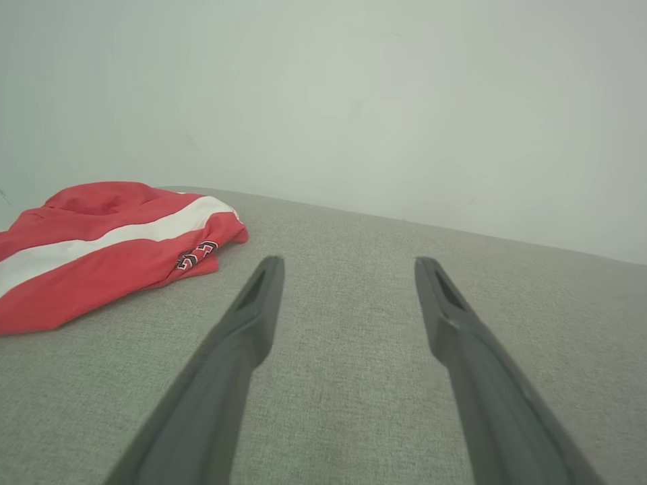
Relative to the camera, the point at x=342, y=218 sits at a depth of 469 millimeters.
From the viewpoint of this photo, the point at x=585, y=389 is 238 millimeters away.
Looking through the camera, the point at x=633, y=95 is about 559 millimeters away.
